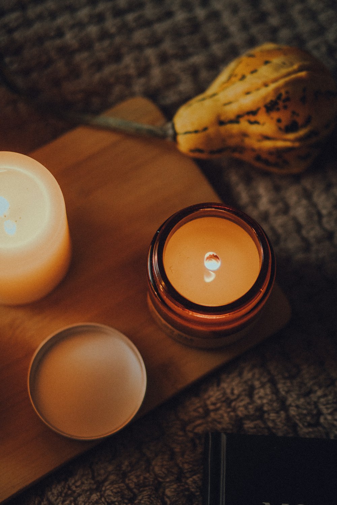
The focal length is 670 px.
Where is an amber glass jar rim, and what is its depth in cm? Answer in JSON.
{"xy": [215, 213], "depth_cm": 38.1}
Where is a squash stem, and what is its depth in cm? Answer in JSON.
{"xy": [121, 125], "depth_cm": 45.4}
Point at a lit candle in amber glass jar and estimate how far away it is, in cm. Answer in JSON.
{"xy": [209, 274], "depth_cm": 38.8}
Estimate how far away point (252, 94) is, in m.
0.431
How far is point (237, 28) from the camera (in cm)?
54.1
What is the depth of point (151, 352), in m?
0.413
